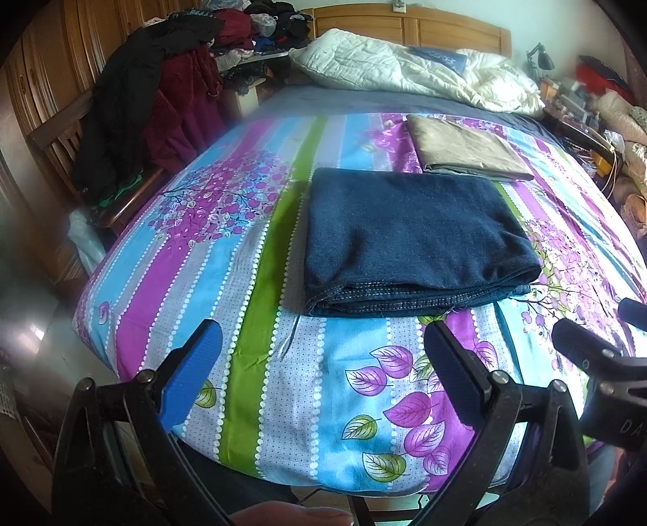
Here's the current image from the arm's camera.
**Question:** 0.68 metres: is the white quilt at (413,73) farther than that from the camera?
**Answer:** yes

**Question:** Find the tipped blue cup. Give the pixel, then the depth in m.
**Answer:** I can't find the tipped blue cup in this picture.

